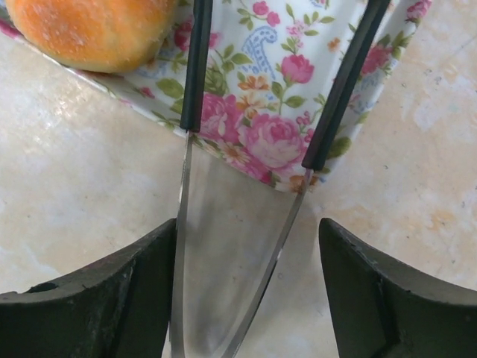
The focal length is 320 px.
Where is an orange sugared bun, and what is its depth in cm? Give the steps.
Location: (100, 35)
Edge pixels: (24, 36), (165, 36)
Apparent span = 165 - 24 = 141 px
Actual span ≈ 5.0 cm
Distance = focal length * actual span / apparent span = 320 * 5.0 / 141 = 11.3 cm
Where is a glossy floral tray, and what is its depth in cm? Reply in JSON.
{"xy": [279, 40], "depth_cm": 15.4}
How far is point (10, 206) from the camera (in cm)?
14.4
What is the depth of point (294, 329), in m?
0.160
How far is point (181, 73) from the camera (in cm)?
14.9
